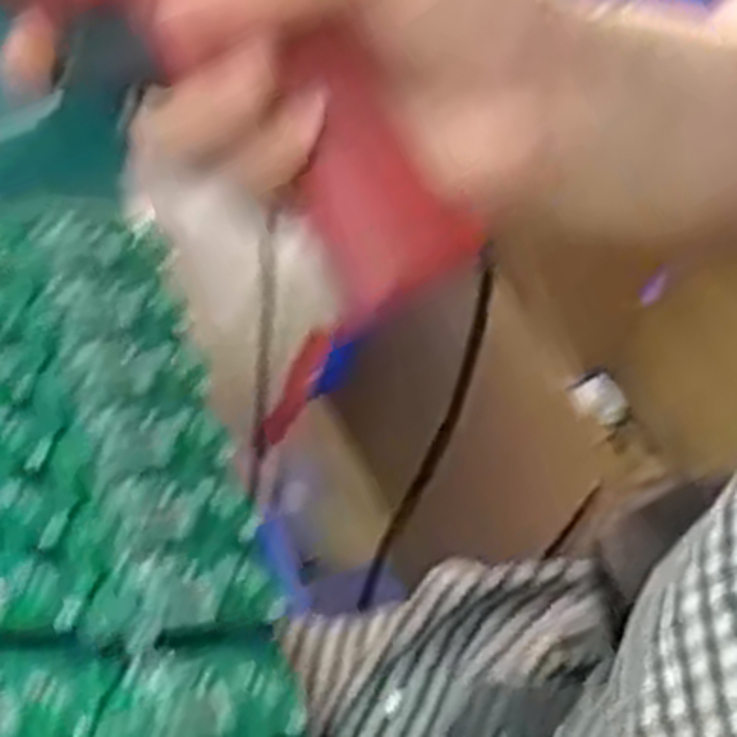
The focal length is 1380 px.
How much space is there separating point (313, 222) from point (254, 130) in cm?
2.4

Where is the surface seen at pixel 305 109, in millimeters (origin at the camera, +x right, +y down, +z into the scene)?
(-14, -54, 294)

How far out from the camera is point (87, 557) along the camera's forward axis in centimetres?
33.2

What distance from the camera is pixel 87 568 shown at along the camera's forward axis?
330 mm

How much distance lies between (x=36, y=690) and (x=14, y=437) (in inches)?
2.93

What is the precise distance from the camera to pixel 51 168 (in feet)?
1.42

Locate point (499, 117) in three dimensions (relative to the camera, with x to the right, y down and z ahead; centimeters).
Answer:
(2.9, -5.7, 32.3)

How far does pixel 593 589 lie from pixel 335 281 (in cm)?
24.6

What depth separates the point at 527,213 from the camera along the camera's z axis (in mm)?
334

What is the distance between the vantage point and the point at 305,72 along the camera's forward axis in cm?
29.1

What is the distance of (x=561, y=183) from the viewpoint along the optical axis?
337mm

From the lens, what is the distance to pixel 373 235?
0.31 metres

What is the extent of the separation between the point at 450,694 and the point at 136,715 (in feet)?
0.56

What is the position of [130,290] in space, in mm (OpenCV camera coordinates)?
(-68, -22, 394)

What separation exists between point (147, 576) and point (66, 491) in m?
0.03

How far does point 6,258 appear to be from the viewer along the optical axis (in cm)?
39.4

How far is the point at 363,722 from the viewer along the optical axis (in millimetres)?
446
